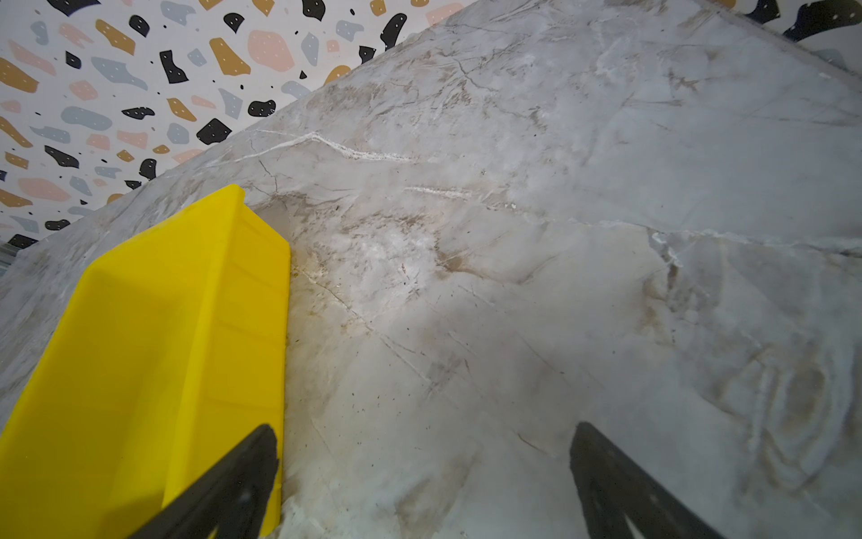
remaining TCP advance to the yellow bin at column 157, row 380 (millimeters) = 151
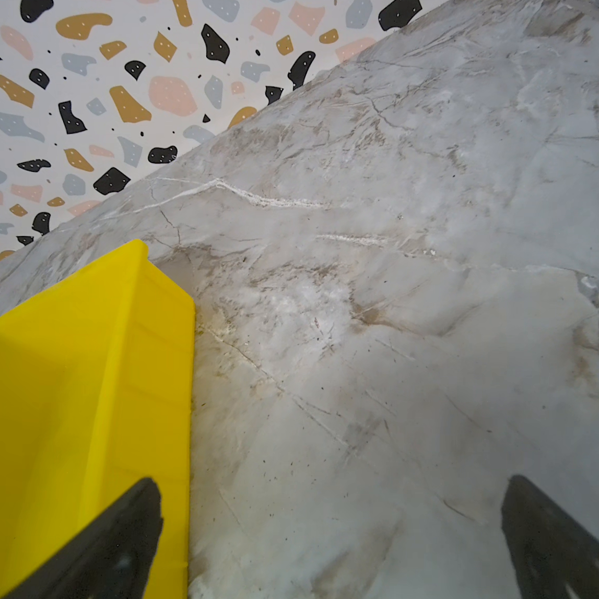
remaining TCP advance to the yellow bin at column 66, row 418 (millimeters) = 179
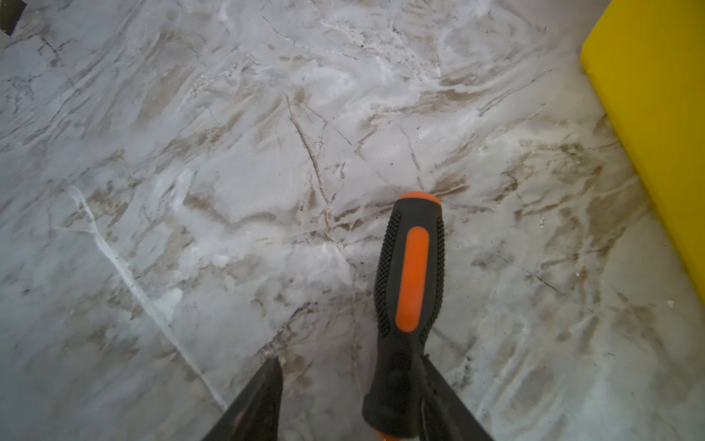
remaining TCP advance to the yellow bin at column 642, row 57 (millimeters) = 74
